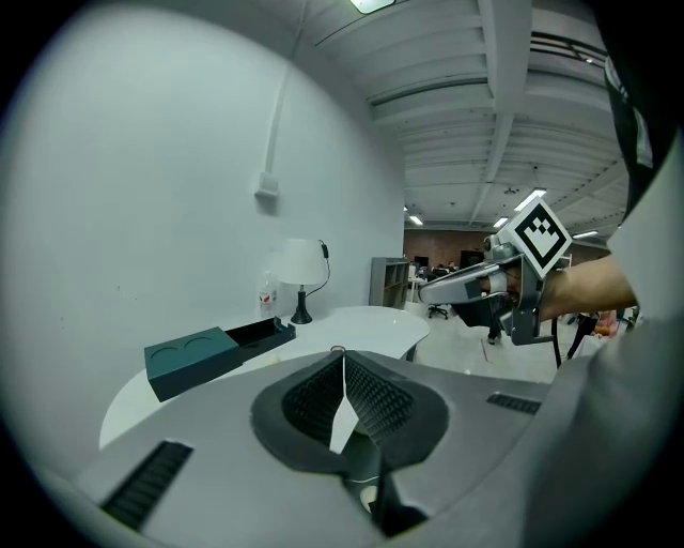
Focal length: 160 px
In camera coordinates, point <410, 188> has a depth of 310.2 cm.
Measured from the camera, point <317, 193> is 82.1 cm away.
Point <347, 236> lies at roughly 108.9 cm from the camera.
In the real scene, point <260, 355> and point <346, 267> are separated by 80.3 cm, point to point.
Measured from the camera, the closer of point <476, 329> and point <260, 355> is point <260, 355>.
